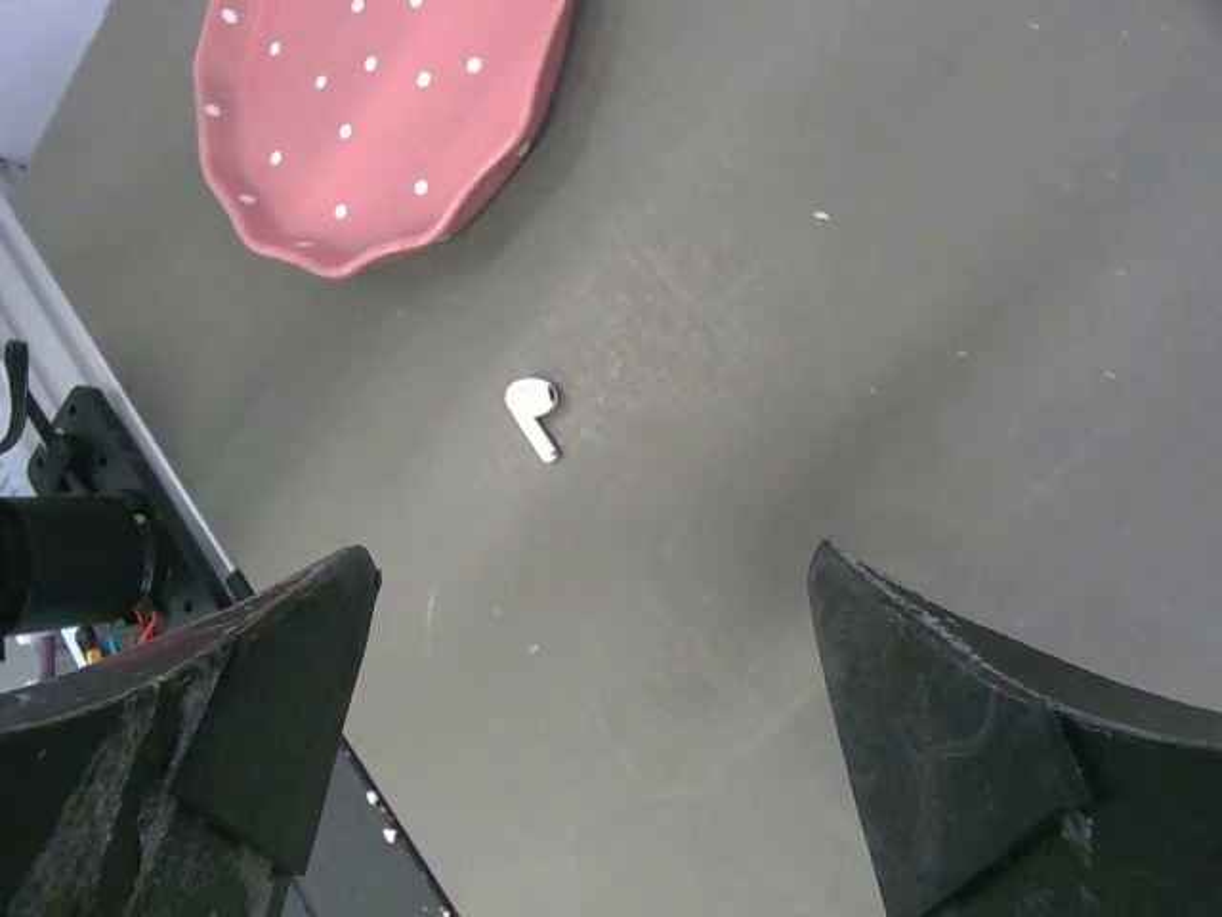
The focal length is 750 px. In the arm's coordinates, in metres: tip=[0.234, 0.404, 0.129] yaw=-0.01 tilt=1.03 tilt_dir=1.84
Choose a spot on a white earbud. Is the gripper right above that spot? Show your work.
White earbud: at (527, 396)
Where the gripper would land: (739, 555)
Offset right in the picture ≈ -0.076 m
Offset up in the picture ≈ 0.058 m
Picture right, in the arm's axes = (cos(yaw), sin(yaw)) = (cos(-0.01), sin(-0.01)) = (1.000, -0.010)
Picture up, in the arm's axes = (-sin(yaw), cos(yaw)) = (0.010, 1.000)
Move = offset right · picture right + offset up · picture up = -0.076 · (1.000, -0.010) + 0.058 · (0.010, 1.000) = (-0.075, 0.059) m
New position = tip + move = (0.234, 0.404) + (-0.075, 0.059) = (0.159, 0.463) m
Distance to move = √((-0.075)² + 0.059²) = 0.095 m
Lined up (within 0.02 m)? 0.095 ≥ 0.02, so no
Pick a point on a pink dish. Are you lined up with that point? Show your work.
Pink dish: at (367, 123)
Where the gripper would land: (739, 555)
Offset right in the picture ≈ -0.154 m
Offset up in the picture ≈ 0.181 m
Picture right, in the arm's axes = (cos(yaw), sin(yaw)) = (cos(-0.01), sin(-0.01)) = (1.000, -0.010)
Picture up, in the arm's axes = (-sin(yaw), cos(yaw)) = (0.010, 1.000)
Move = offset right · picture right + offset up · picture up = -0.154 · (1.000, -0.010) + 0.181 · (0.010, 1.000) = (-0.152, 0.183) m
New position = tip + move = (0.234, 0.404) + (-0.152, 0.183) = (0.082, 0.587) m
Distance to move = √((-0.152)² + 0.183²) = 0.238 m
Lined up (within 0.02 m)? 0.238 ≥ 0.02, so no
